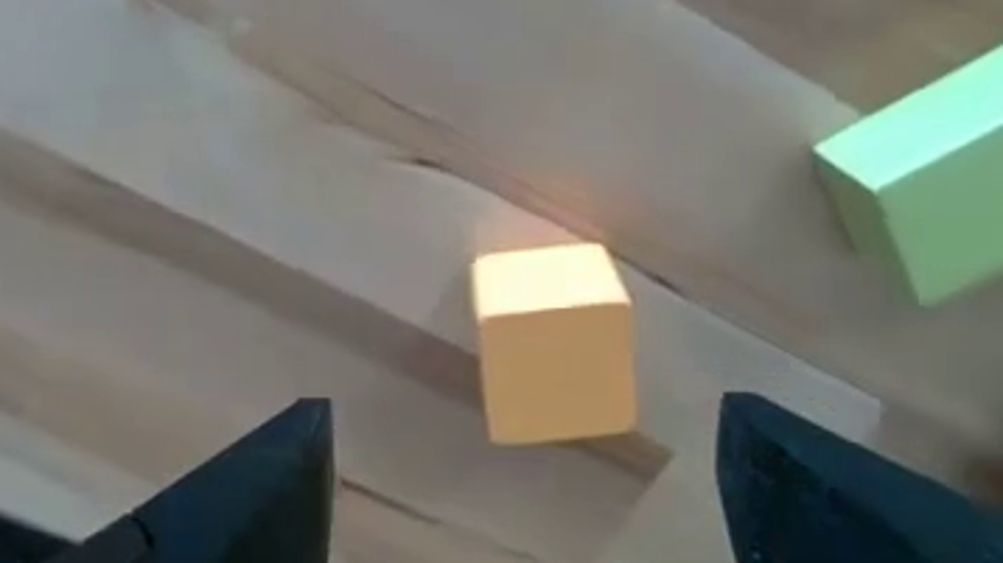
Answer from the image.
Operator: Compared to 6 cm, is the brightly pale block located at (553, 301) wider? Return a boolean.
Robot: False
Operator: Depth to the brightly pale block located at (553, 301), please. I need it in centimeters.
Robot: 17.4 cm
